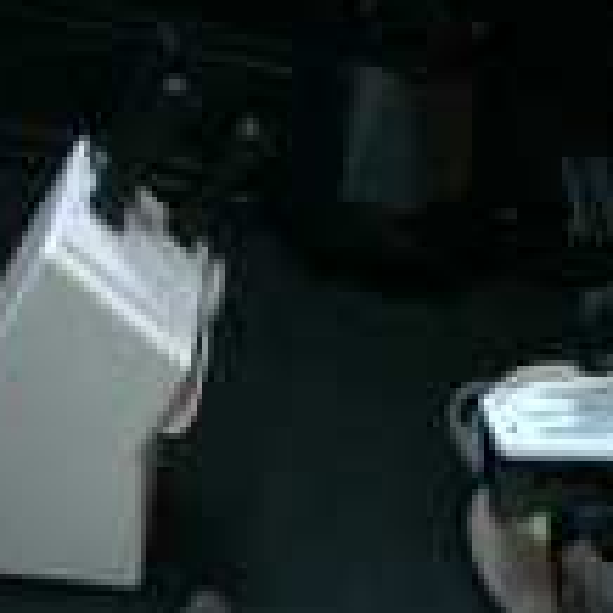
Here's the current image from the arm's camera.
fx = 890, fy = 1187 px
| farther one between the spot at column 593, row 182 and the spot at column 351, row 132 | The spot at column 593, row 182 |
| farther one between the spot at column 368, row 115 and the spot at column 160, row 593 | The spot at column 368, row 115 |
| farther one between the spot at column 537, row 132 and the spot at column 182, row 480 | The spot at column 537, row 132 |
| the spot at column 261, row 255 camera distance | 64 cm |
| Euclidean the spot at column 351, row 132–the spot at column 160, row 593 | 30 cm |
